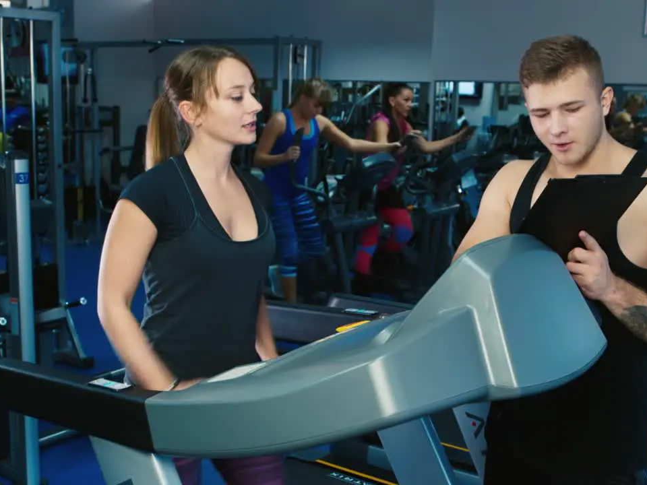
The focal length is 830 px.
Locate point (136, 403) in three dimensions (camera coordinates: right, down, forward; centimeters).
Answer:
(-22, 19, 100)

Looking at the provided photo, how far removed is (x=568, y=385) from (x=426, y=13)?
785 cm

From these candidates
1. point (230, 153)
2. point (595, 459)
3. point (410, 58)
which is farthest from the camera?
point (410, 58)

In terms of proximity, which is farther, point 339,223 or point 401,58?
point 401,58

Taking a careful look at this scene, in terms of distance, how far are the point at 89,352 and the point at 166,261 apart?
3185 mm

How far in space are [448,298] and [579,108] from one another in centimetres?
67

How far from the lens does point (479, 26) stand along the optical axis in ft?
23.4

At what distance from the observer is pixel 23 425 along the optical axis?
9.14 feet

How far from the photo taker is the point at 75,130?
7.33m

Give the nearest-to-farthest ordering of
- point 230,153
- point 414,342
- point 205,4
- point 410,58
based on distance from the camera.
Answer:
point 414,342, point 230,153, point 410,58, point 205,4

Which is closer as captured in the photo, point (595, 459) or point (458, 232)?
point (595, 459)

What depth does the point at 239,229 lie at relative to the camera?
5.70ft

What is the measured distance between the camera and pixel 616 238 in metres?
1.25

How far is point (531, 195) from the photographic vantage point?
154 centimetres

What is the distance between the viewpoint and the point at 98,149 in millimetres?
8629

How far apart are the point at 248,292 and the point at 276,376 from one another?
2.71 ft

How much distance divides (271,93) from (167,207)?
7.70m

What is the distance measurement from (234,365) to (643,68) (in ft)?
18.4

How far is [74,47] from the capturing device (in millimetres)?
7427

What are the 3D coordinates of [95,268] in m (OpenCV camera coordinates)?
(-1.87, 0.21, 6.80)

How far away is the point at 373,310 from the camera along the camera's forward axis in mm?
2700

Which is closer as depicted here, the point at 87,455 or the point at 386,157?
the point at 87,455

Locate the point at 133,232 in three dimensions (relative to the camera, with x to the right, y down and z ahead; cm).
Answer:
(-37, -2, 160)
